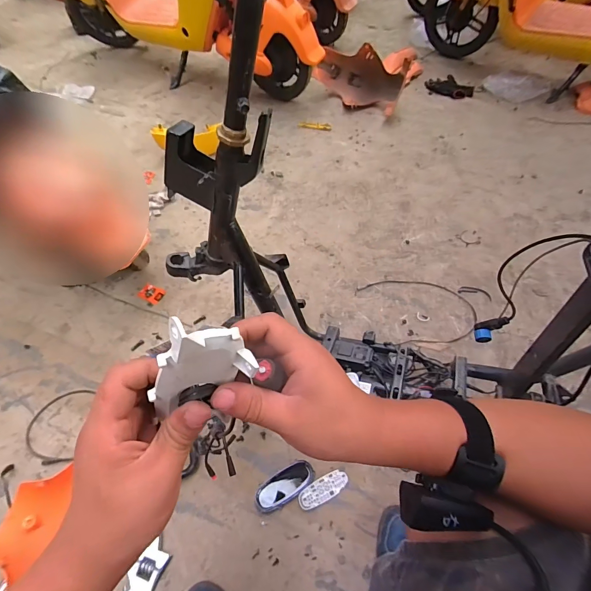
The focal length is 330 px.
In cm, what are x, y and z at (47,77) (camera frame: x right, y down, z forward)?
(-137.6, -120.8, 185.6)

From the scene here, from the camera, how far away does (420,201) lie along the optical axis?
1262 millimetres

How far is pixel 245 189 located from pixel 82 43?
1.859 meters

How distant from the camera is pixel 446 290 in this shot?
1026 mm

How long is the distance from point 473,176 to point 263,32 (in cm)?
103.2

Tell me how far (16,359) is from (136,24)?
1783mm

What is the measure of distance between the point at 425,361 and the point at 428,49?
2.184 meters

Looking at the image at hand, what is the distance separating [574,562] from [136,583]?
0.675 m

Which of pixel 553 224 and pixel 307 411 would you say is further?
pixel 553 224

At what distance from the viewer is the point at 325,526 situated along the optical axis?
2.161 ft

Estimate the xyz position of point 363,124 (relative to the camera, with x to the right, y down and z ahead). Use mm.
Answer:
(318, -794, 1564)

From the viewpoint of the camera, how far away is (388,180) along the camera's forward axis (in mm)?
1336

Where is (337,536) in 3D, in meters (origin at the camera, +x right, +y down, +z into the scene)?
(0.083, 0.476, 0.650)

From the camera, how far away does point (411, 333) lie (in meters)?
0.929

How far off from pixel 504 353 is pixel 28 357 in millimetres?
1273

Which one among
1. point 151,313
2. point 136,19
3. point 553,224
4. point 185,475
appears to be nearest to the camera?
point 185,475

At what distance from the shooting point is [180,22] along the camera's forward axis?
1.540m

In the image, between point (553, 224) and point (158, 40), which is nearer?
point (553, 224)

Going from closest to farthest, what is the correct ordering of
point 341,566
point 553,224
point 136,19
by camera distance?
point 341,566, point 553,224, point 136,19

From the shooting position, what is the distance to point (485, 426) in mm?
259

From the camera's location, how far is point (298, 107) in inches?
64.16

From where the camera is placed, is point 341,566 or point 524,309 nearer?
point 341,566

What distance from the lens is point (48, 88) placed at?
1783 millimetres
